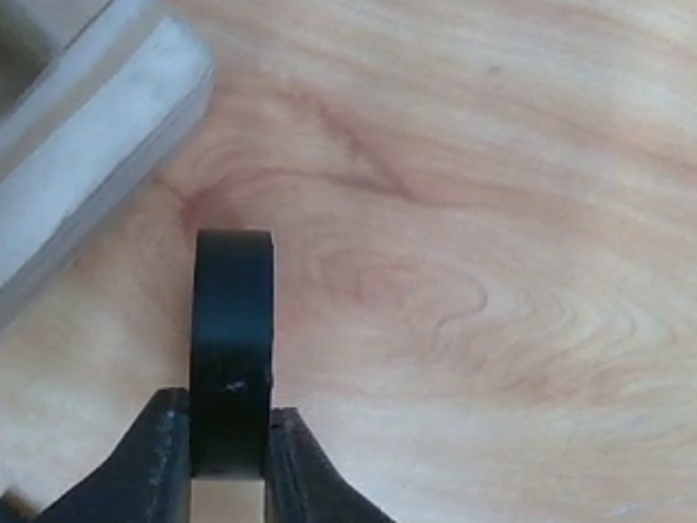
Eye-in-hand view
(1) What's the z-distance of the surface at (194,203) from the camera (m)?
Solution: 0.17 m
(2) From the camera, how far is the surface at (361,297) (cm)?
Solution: 18 cm
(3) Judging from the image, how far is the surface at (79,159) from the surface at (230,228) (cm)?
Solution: 6 cm
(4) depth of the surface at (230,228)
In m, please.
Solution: 0.17 m
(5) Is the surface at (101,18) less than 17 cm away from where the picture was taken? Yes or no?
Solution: Yes
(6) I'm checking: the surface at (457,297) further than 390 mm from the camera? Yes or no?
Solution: No
